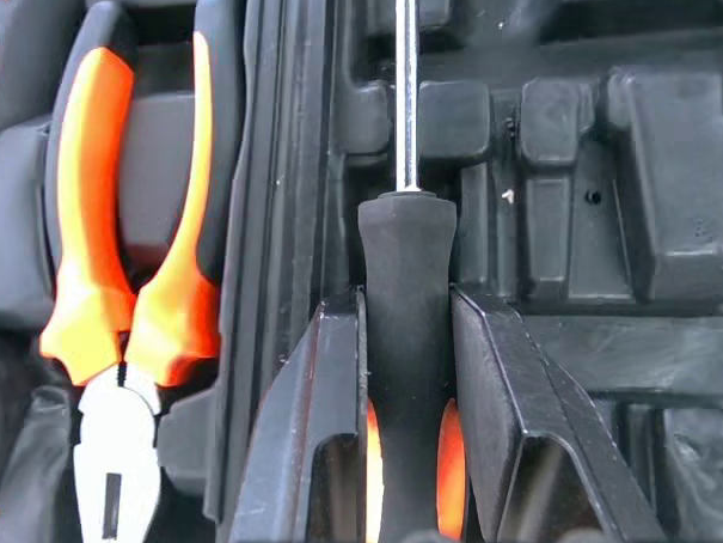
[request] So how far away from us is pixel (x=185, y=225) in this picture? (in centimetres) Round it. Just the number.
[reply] 11
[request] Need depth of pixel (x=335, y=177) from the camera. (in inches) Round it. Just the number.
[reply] 4
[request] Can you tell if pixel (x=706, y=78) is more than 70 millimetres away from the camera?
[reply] yes
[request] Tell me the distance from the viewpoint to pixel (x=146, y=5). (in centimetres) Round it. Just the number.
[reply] 13
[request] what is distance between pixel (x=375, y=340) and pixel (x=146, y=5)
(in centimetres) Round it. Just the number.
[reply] 12
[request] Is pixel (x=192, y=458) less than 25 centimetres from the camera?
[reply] yes
